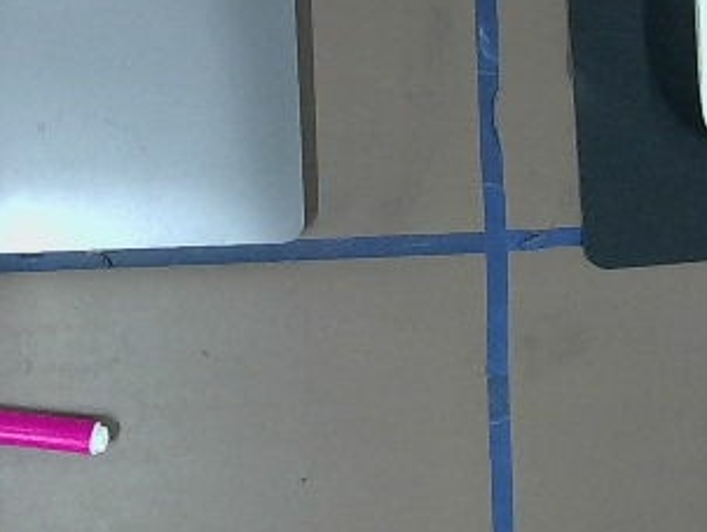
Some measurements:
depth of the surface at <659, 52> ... 48.5 cm
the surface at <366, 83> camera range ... 48.7 cm
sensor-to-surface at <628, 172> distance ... 49.0 cm
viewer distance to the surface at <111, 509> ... 50.9 cm
